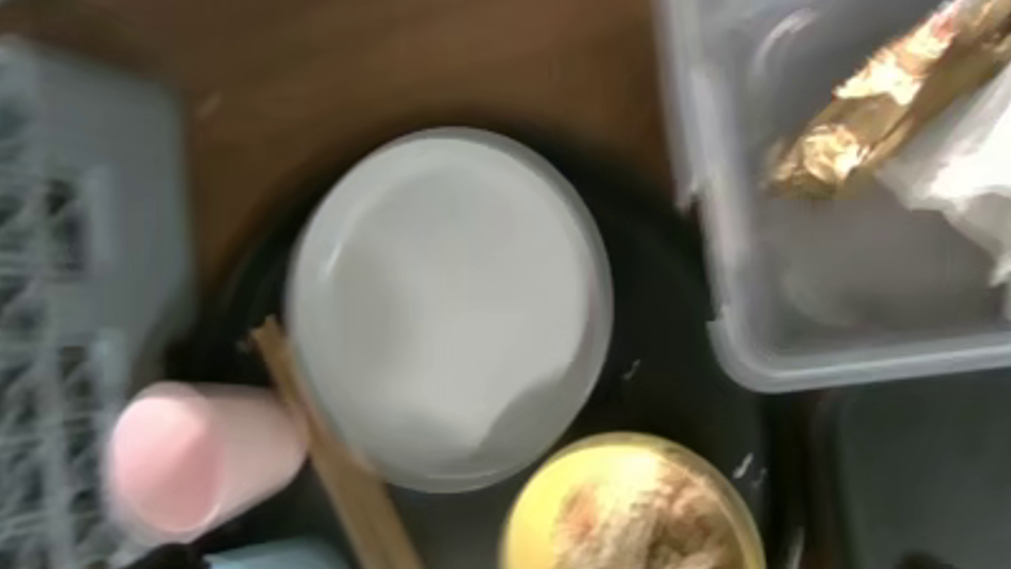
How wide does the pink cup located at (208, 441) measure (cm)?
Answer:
10.1
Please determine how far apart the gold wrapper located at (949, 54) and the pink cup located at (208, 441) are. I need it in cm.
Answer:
39.2
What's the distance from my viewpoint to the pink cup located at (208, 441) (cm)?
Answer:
41.9
